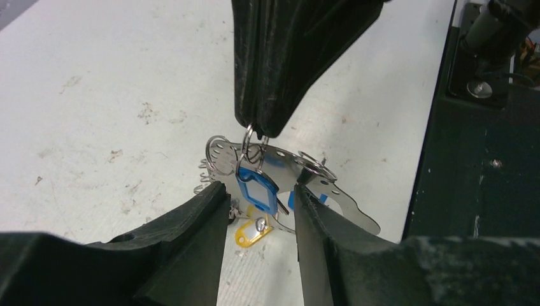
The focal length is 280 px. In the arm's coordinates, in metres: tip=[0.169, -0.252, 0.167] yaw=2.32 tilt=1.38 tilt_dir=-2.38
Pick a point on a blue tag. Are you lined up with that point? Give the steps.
Blue tag: at (259, 189)
Spot straight below the gripper: (259, 187)
Error right in the image ≈ 0.000 m
Error up in the image ≈ 0.000 m
Image right, in the arm's axes = (cos(yaw), sin(yaw)) = (cos(2.32), sin(2.32)) = (-0.681, 0.732)
Image up, in the arm's axes = (-sin(yaw), cos(yaw)) = (-0.732, -0.681)
Move = error right × image right + error up × image up = 0.000 × (-0.681, 0.732) + 0.000 × (-0.732, -0.681) = (0.000, 0.000) m
New position = tip + move = (0.169, -0.252) + (0.000, 0.000) = (0.169, -0.252) m
Length of the move = √(0.000² + 0.000²) = 0.000 m
Lined up (within 0.02 m)? 0.000 < 0.02, so yes
